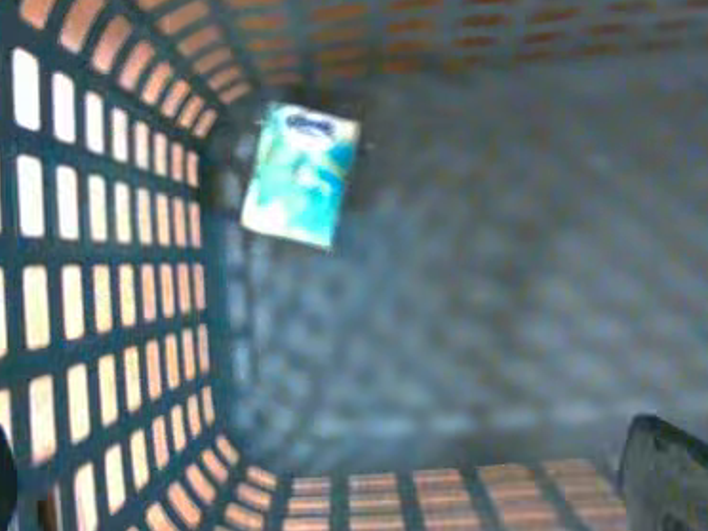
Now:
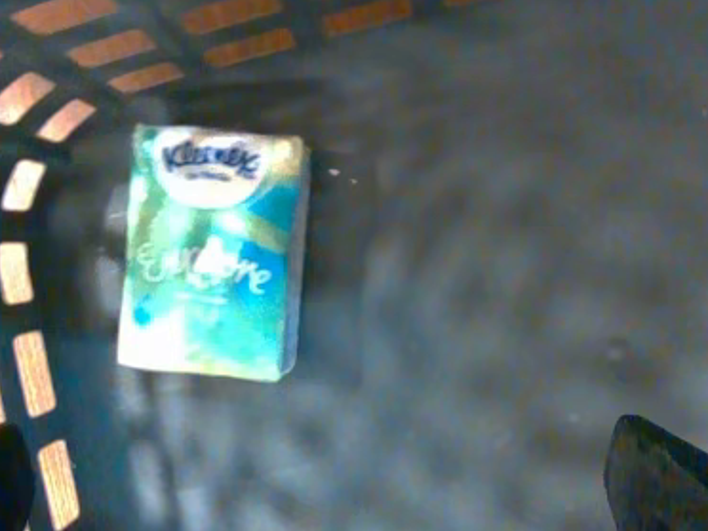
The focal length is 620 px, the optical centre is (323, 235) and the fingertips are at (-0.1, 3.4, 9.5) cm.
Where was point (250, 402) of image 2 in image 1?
[302, 265]
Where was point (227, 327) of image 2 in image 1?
[307, 214]
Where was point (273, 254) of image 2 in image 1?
[337, 180]
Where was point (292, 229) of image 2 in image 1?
[347, 169]
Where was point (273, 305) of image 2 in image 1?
[333, 207]
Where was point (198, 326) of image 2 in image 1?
[293, 211]
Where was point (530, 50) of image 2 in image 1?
[483, 98]
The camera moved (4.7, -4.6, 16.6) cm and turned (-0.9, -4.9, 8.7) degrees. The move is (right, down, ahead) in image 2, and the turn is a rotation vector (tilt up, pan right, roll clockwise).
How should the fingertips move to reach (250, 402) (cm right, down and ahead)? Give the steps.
Match in image 1: (302, 265)
Lens distortion: small
With the camera's turn undone = (302, 265) rotated by (0.9, 4.9, -8.7) degrees = (359, 254)
Shift in y = 254 - 402 = -148 px
Pixels from centre = 254 - 235 = 19 px
Depth = (focal length · move down - pixels from centre · move ahead) / shift = (620 · (-4.6) - 19 · 16.6) / (-148) = (-2852 - 315.4) / (-148) = -3167.4 / (-148) = 21.4 cm
Right of the camera = (x - centre x) · depth / focal length = (250 - 323) · 21.4 / 620 = -2.5 cm
Down from the camera = (y - centre y) · depth / focal length = (402 - 235) · 21.4 / 620 = 5.8 cm
From the fingertips = (right, down, depth) - fingertips = (-2.5, 5.8, 21.4) - (-0.1, 3.4, 9.5) = (-2.4, 2.4, 11.9) cm
Would closing now pinch that exact spot? no
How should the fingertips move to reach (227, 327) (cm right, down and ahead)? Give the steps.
Match in image 1: (307, 214)
Lens distortion: small
With the camera's turn undone = (307, 214) rotated by (0.9, 4.9, -8.7) degrees = (356, 203)
Shift in x = 356 - 227 = 129 px
Pixels from centre = 356 - 323 = 33 px
Depth = (focal length · move right - pixels from centre · move ahead) / shift = (620 · 4.7 - 33 · 16.6) / 129 = (2914 - 547.8) / 129 = 2366.2 / 129 = 18.3 cm
Right of the camera = (x - centre x) · depth / focal length = (227 - 323) · 18.3 / 620 = -2.8 cm
Down from the camera = (y - centre y) · depth / focal length = (327 - 235) · 18.3 / 620 = 2.7 cm
From the fingertips = (right, down, depth) - fingertips = (-2.8, 2.7, 18.3) - (-0.1, 3.4, 9.5) = (-2.7, -0.7, 8.8) cm
Would closing now pinch that exact spot? no
